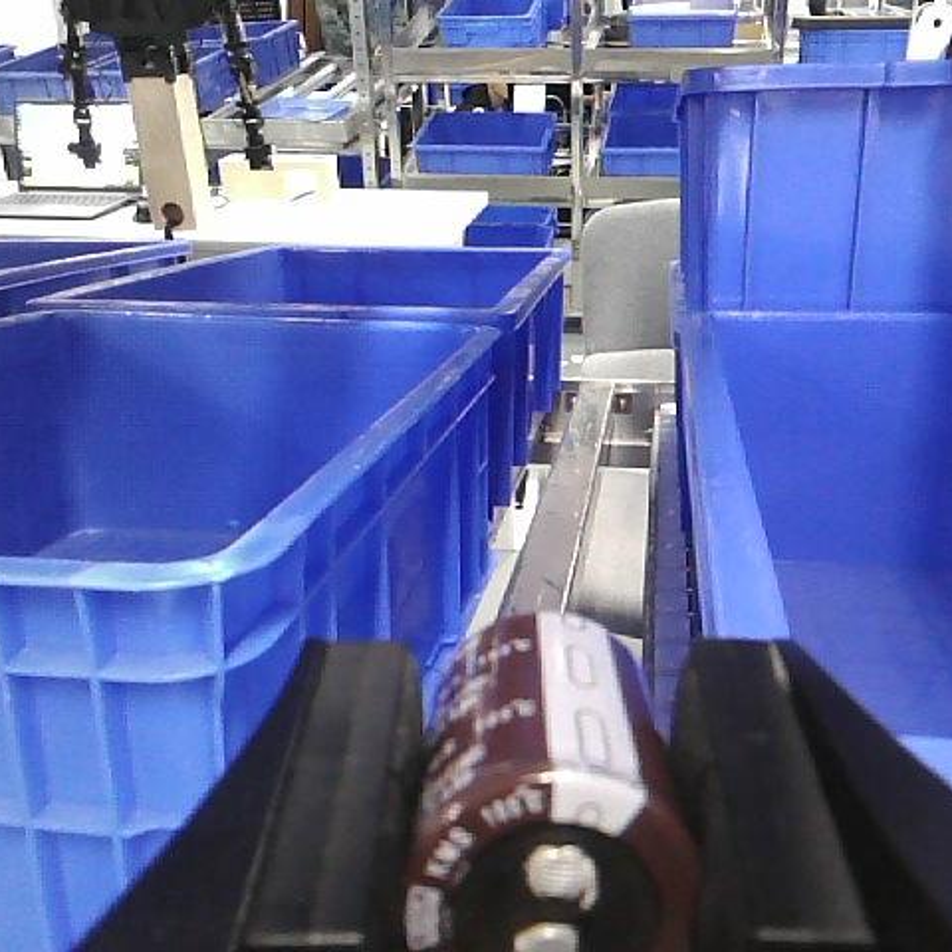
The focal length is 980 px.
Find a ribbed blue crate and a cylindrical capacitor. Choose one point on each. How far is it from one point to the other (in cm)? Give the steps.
Ribbed blue crate: at (157, 500), depth ≈ 68.3 cm
Cylindrical capacitor: at (554, 847), depth ≈ 9.0 cm
Offset in the image plane ≈ 26.4 cm
Depth offset = 68.3 - 9.0 = 59.3 cm
Total distance = sqrt(offset in the image plane^2 + depth offset^2) = sqrt(26.4^2 + 59.3^2) = 64.9 cm
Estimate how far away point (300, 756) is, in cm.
9.2
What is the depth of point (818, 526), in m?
0.603
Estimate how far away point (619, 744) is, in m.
0.098
